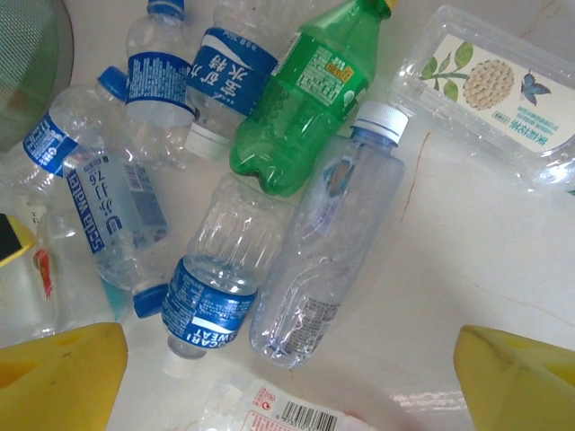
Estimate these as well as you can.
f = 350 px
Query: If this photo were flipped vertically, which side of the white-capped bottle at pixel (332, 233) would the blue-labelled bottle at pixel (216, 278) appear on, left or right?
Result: Left.
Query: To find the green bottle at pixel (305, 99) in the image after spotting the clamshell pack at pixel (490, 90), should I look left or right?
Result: Left.
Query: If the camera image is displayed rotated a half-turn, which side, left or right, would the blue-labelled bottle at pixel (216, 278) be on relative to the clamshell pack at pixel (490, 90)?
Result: Right.
